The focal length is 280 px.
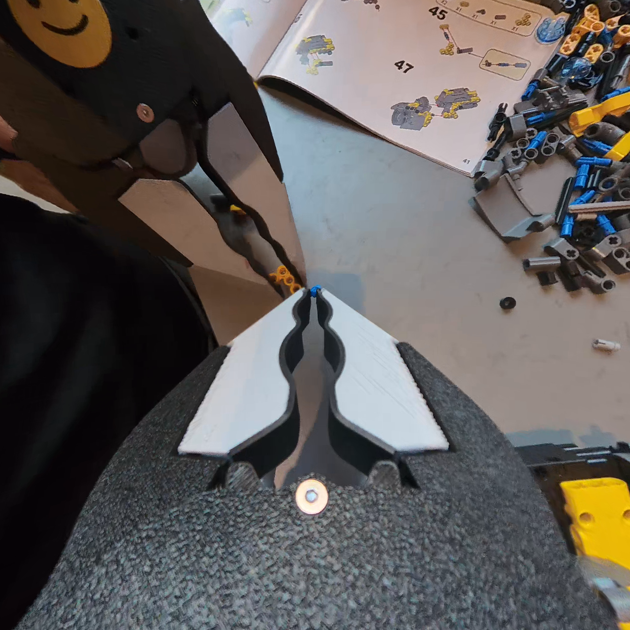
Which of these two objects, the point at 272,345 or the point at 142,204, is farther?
the point at 142,204

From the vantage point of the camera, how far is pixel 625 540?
0.368 feet

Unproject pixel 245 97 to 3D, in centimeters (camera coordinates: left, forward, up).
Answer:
(3.1, 12.6, 9.7)

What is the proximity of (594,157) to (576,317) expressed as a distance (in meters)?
0.10

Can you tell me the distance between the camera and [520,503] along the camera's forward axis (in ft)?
0.18

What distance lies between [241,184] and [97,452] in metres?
0.21

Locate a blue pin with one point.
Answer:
(316,289)

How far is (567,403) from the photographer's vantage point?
0.16 meters

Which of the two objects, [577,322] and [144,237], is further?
[577,322]

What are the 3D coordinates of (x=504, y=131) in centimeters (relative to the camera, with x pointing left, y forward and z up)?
(-12.3, 18.3, 11.9)

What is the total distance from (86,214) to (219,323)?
3.98 inches

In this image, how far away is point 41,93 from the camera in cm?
9.4

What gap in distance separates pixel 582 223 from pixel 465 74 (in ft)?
0.42

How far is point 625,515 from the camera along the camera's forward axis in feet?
0.38

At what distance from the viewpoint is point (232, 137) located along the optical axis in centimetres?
12.9

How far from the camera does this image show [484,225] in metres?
0.18

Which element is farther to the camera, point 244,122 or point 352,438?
point 244,122

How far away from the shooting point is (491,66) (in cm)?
19.2
